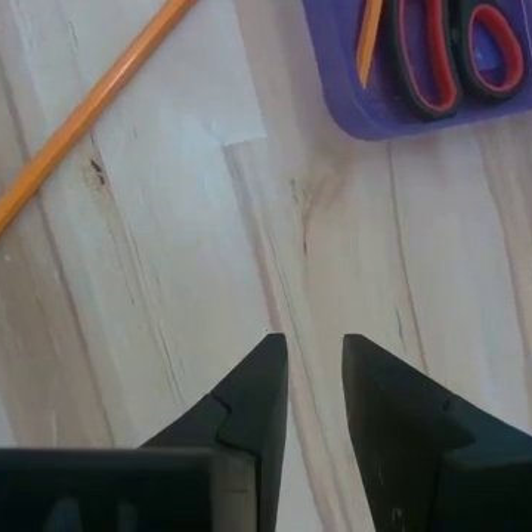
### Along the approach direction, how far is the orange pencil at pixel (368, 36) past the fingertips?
14.2 cm

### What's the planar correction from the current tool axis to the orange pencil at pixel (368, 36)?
3.3 cm right / 7.8 cm up

